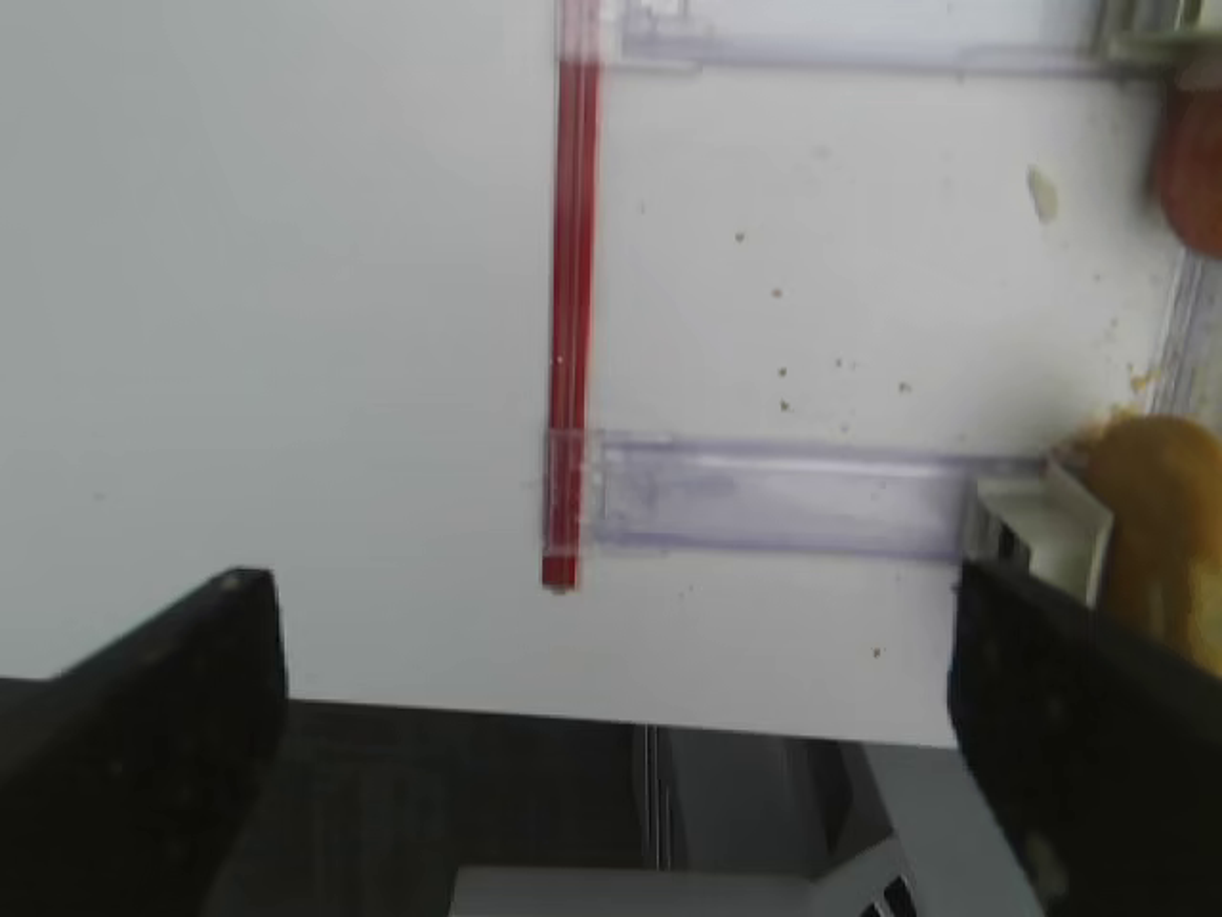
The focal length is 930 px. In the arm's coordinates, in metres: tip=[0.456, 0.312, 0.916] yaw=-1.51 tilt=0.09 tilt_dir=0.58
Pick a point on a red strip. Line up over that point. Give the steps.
Red strip: pixel (579, 75)
Spot straight below the gripper: (635, 359)
Gap right in the picture ≈ -0.014 m
Gap up in the picture ≈ 0.075 m
Picture right, in the arm's axes = (cos(yaw), sin(yaw)) = (cos(-1.51), sin(-1.51)) = (0.061, -0.998)
Picture up, in the arm's axes = (-sin(yaw), cos(yaw)) = (0.998, 0.061)
Move = gap right × picture right + gap up × picture up = -0.014 × (0.061, -0.998) + 0.075 × (0.998, 0.061) = (0.074, 0.019) m
New position = tip + move = (0.456, 0.312) + (0.074, 0.019) = (0.530, 0.331) m
Length of the move = √(0.074² + 0.019²) = 0.076 m
Lined up before moving (within 0.02 m)? 0.076 ≥ 0.02, so no
